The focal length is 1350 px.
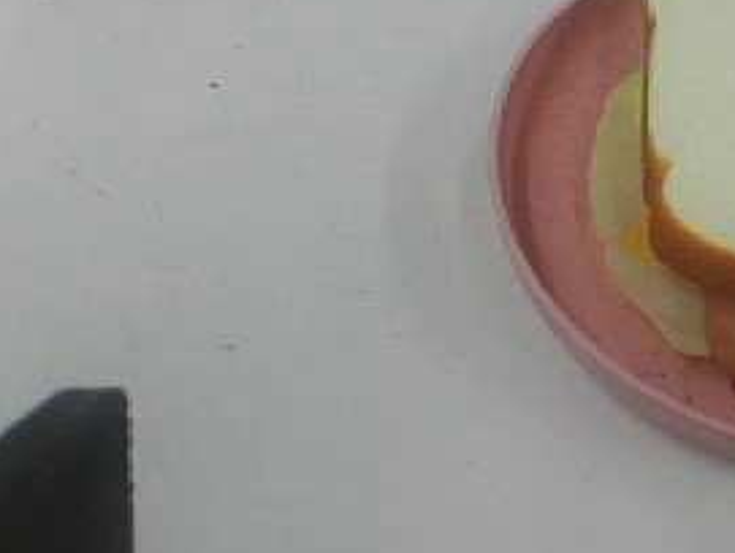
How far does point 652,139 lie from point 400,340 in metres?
0.100

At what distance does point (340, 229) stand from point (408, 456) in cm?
8.7

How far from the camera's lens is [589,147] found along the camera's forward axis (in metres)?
0.441

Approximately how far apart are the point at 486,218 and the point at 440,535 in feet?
0.363

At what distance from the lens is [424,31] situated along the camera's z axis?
50.1 cm

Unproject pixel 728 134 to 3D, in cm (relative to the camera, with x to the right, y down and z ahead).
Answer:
(10.5, -4.1, 38.4)

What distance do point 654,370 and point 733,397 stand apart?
0.024m

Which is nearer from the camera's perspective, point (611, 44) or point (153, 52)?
point (611, 44)

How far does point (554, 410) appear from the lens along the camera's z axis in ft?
1.317

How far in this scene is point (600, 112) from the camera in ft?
1.469

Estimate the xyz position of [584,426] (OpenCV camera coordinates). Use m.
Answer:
(0.063, 0.044, 0.397)

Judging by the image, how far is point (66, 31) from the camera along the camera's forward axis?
52.2 centimetres

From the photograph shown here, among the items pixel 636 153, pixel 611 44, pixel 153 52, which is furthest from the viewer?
pixel 153 52

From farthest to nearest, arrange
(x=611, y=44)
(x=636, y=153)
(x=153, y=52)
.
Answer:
(x=153, y=52)
(x=611, y=44)
(x=636, y=153)

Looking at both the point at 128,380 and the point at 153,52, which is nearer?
the point at 128,380

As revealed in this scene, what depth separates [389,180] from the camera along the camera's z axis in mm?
461

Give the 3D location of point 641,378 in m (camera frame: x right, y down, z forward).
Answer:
(0.079, 0.030, 0.391)

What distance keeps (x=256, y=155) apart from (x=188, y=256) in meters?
0.046

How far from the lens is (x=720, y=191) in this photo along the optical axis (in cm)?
37.3

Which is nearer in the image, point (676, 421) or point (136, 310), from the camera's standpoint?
point (676, 421)

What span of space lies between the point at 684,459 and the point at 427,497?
0.074 m

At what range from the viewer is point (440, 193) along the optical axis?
1.489 feet

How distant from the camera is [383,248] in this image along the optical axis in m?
0.444
